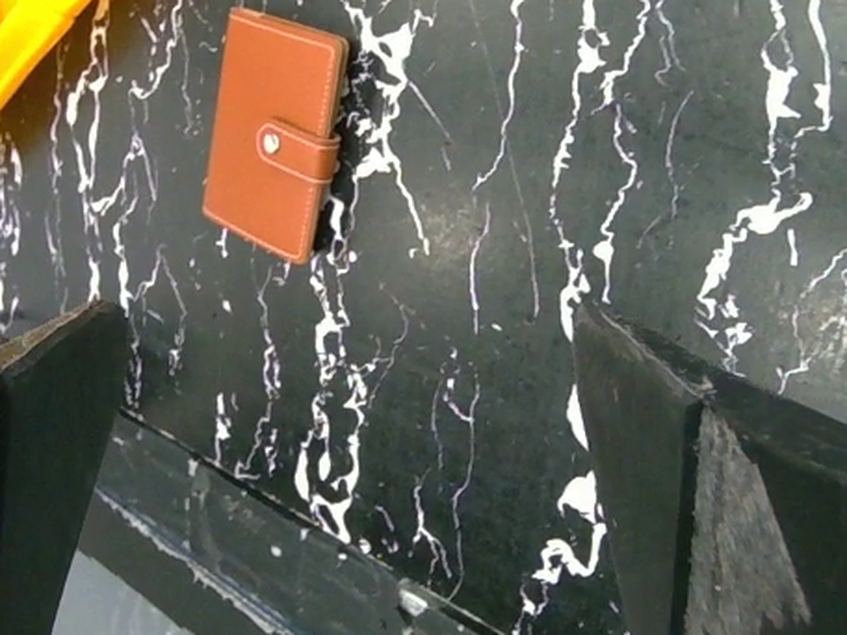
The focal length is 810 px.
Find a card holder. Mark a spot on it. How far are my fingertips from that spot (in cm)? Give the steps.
Where the fingertips would meet: at (343, 317), depth ≈ 14.9 cm
Card holder: at (283, 64), depth ≈ 36.2 cm
Forward = object depth - fingertip depth = 36.2 - 14.9 = 21.3 cm
Right of the fingertips ≈ -3.8 cm
Down from the fingertips ≈ -8.9 cm
Total distance = sqrt(forward^2 + right^2 + down^2) = sqrt(21.3^2 + (-3.8)^2 + (-8.9)^2) = 23.4 cm
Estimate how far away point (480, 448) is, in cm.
33.9
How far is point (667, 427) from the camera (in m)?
0.100
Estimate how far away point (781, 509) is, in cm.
7.3
